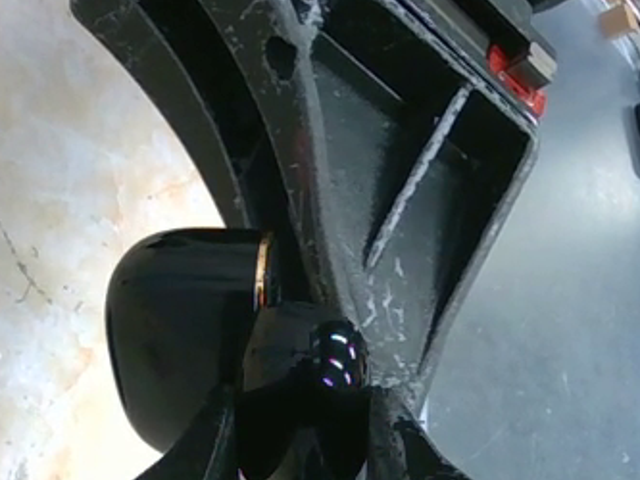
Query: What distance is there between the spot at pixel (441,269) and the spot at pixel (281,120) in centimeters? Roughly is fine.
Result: Around 5 cm
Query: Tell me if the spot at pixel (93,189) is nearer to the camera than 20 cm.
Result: Nope
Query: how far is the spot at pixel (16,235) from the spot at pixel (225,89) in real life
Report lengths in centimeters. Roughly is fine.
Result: Around 12 cm
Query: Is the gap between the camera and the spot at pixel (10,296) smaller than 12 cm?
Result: Nope
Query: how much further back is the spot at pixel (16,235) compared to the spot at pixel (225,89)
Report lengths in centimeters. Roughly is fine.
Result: Around 9 cm
